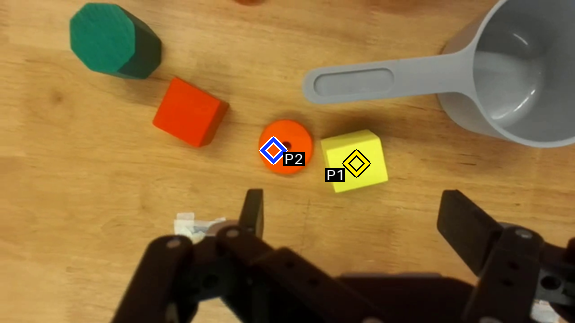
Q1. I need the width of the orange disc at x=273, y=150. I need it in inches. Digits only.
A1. 1.4

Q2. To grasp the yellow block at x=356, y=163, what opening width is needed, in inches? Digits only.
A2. 1.4

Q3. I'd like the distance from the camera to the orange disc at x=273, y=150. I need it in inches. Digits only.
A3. 8.7

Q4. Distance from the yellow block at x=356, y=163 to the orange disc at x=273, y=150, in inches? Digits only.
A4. 2.2

